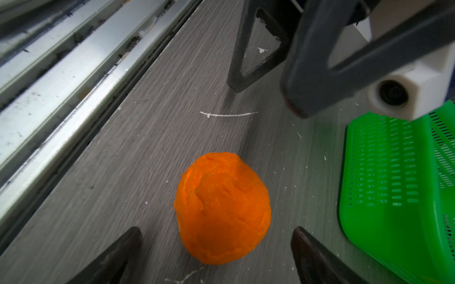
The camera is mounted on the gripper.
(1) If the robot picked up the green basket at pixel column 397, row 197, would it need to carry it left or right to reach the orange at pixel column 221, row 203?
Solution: left
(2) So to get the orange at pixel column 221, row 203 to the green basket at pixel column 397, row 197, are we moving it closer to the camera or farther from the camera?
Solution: farther
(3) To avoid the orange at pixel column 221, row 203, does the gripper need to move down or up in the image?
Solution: down
